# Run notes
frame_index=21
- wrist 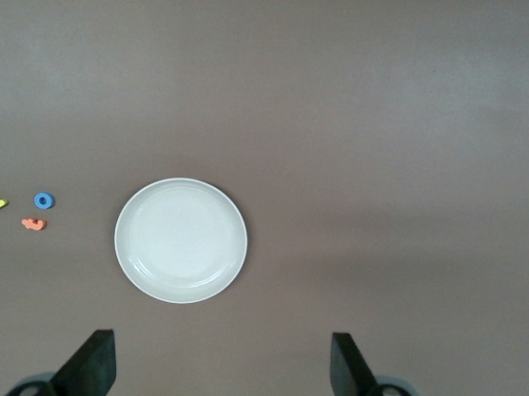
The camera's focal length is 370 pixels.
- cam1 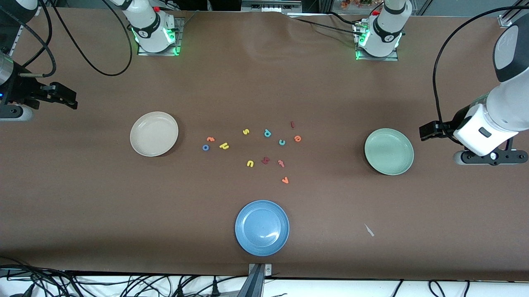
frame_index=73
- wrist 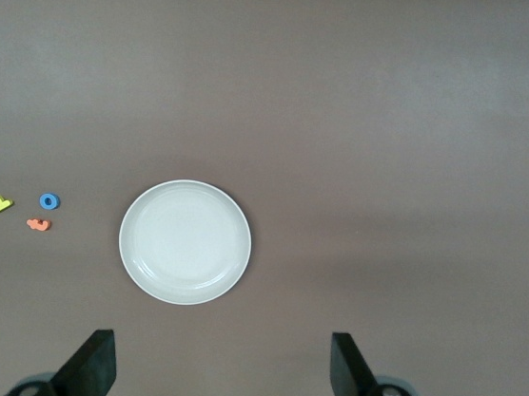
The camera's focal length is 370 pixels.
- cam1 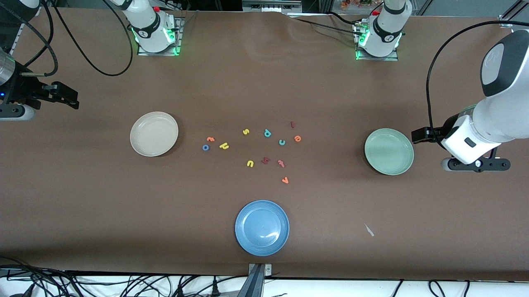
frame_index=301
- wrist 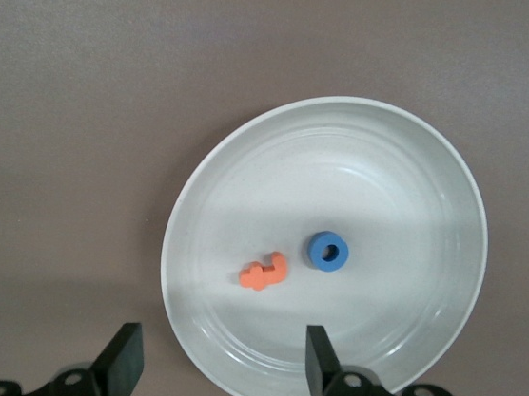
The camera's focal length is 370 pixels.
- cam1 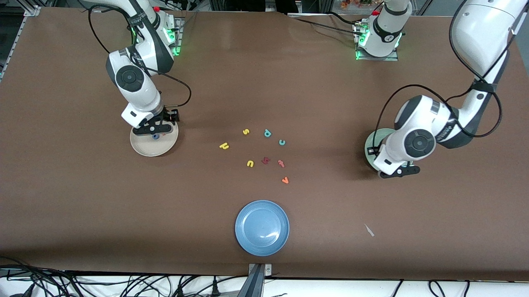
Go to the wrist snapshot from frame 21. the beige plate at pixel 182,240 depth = 568 mm
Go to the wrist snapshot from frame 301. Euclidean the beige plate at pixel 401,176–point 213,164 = 116 mm
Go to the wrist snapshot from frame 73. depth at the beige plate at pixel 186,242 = 571 mm
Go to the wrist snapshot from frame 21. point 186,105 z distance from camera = 537 mm
